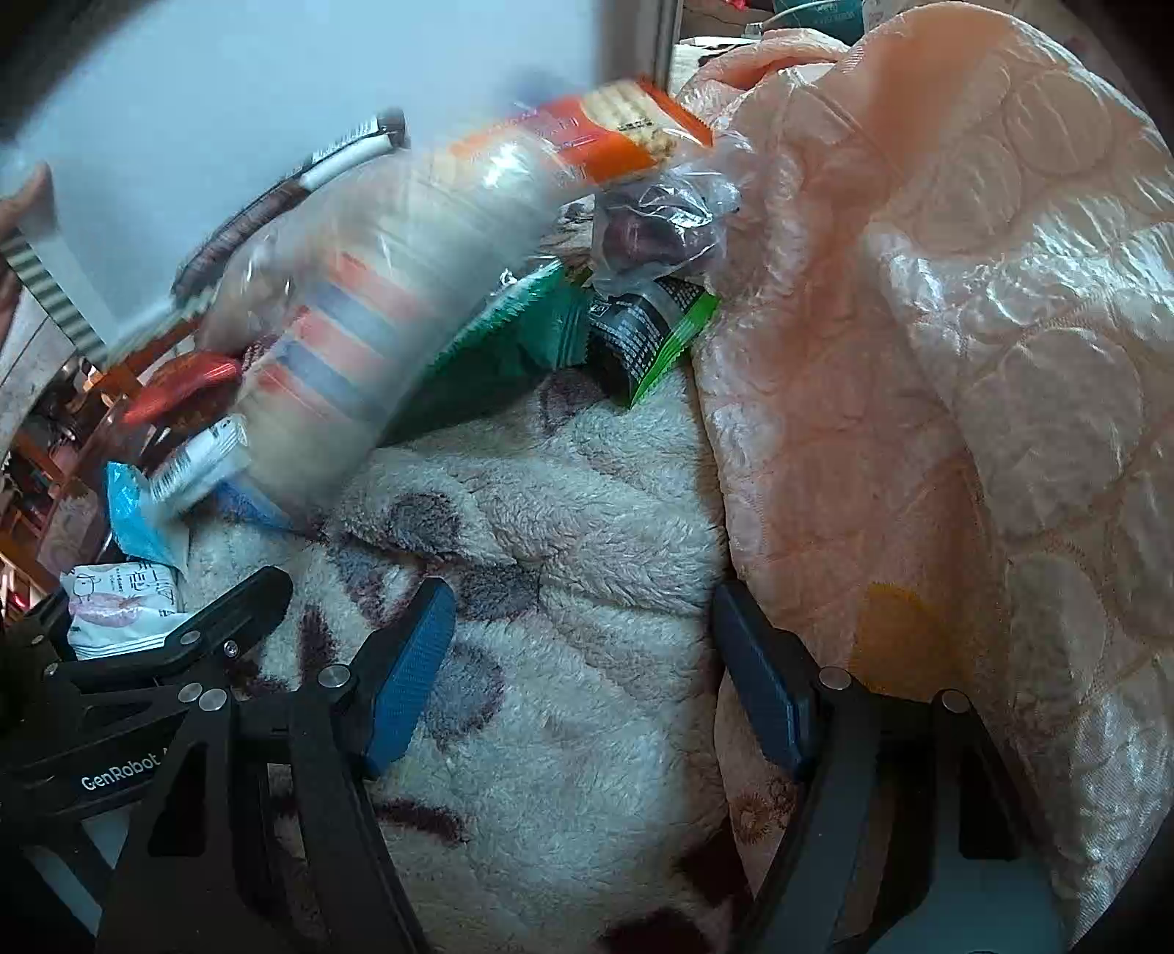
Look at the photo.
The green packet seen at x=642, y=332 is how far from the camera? 15.0 centimetres
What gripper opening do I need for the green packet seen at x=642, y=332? 3.4 centimetres
